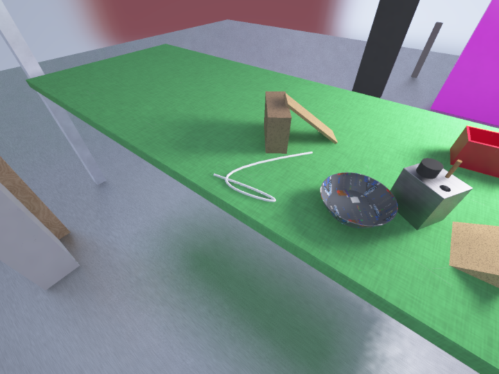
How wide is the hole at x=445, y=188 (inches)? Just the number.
0.6
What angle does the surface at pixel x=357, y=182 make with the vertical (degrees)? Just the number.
31
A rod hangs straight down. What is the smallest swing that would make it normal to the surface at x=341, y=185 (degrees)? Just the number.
56
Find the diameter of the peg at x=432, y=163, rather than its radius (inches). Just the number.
1.2
